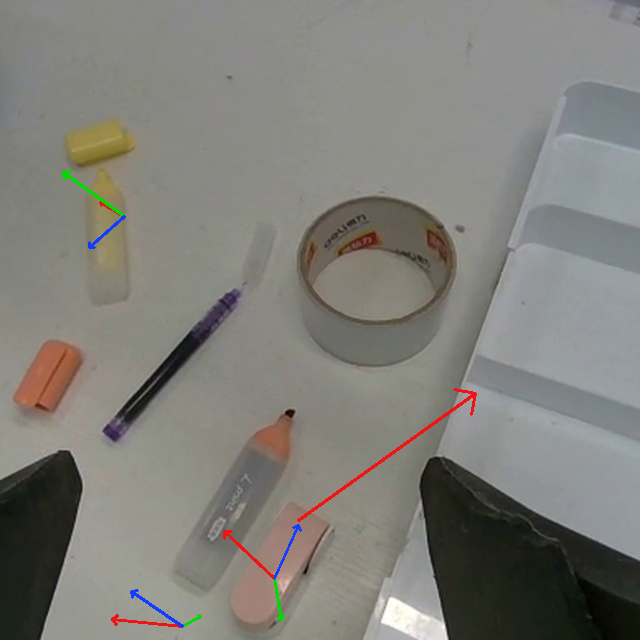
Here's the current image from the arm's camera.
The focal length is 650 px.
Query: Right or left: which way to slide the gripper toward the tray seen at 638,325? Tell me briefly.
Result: Right!
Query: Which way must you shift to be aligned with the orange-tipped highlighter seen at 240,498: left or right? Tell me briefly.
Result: From what I can see, left.
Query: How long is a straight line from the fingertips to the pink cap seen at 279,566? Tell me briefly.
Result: 15.7 centimeters from the fingertips.
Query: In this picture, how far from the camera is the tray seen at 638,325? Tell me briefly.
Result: 35.9 centimeters from the camera.
